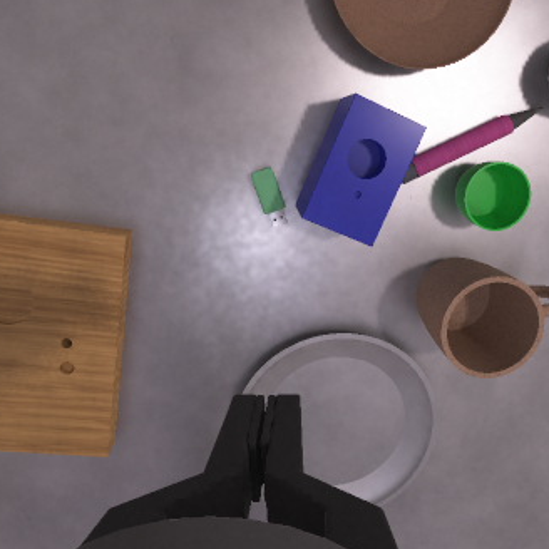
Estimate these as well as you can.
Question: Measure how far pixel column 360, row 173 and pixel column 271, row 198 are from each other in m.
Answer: 0.074

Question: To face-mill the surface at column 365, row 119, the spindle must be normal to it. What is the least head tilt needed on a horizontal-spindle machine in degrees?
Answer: 90

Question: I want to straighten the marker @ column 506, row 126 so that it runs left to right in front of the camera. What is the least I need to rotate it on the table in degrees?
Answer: 26

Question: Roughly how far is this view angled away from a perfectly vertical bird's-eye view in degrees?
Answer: 16

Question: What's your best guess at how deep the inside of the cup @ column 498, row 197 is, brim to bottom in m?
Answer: 0.032

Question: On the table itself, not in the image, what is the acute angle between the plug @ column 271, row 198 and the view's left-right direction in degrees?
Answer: 70

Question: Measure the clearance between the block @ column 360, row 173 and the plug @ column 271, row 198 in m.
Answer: 0.007

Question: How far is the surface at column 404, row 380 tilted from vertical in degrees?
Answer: 68

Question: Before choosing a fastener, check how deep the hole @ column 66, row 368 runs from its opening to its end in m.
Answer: 0.006

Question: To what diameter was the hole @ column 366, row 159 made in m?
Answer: 0.027

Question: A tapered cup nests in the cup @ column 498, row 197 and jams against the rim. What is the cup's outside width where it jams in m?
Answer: 0.049

